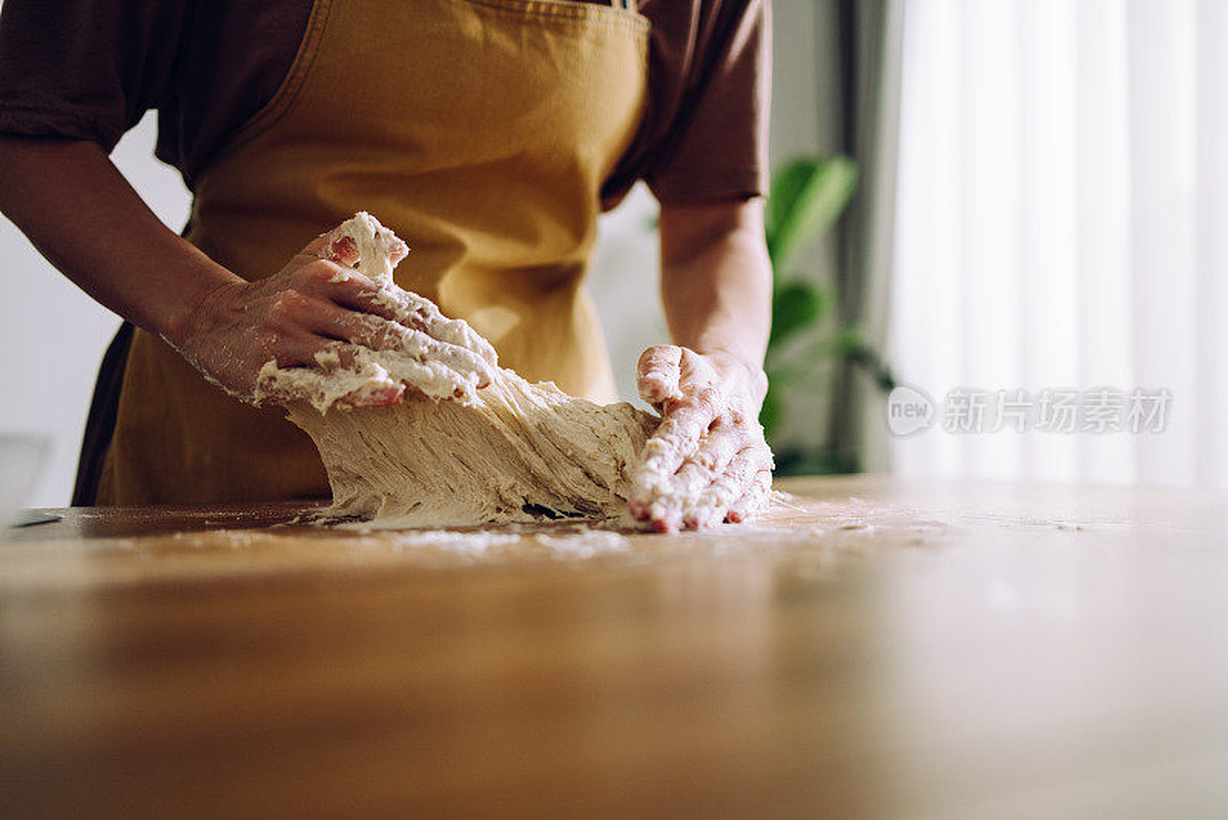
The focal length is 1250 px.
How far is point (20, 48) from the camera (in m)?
0.661
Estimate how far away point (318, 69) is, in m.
0.722
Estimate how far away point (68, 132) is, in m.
0.664
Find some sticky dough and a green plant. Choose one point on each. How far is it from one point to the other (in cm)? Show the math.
Sticky dough: pixel (455, 423), depth ~ 60.5 cm
Green plant: pixel (806, 298), depth ~ 179.4 cm
Gap across the image ~ 38.9 cm
Depth gap = 179.4 - 60.5 = 118.9 cm
Distance = sqrt(gap across the image**2 + depth gap**2) = sqrt(38.9**2 + 118.9**2) = 125.1 cm
